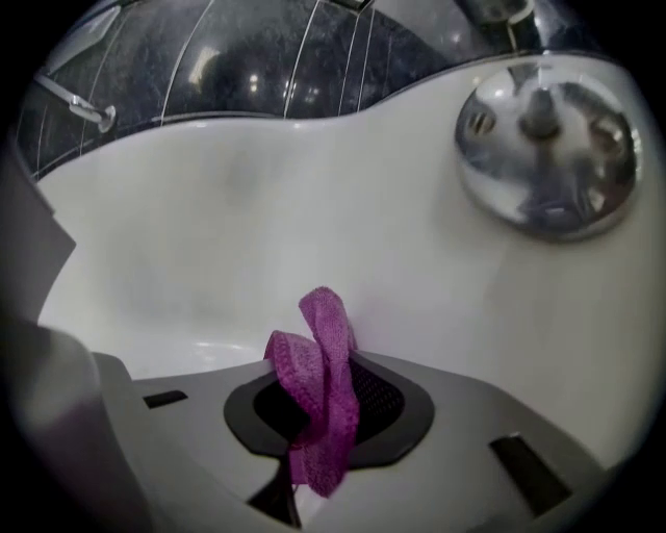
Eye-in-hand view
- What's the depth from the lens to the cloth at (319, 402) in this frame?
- about 67 millimetres
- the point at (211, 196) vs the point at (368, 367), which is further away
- the point at (211, 196)
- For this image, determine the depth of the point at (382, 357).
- about 88 millimetres
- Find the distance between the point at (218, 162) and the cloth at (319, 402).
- about 265 millimetres
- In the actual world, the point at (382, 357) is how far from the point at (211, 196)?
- about 253 millimetres
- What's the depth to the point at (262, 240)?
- about 197 millimetres
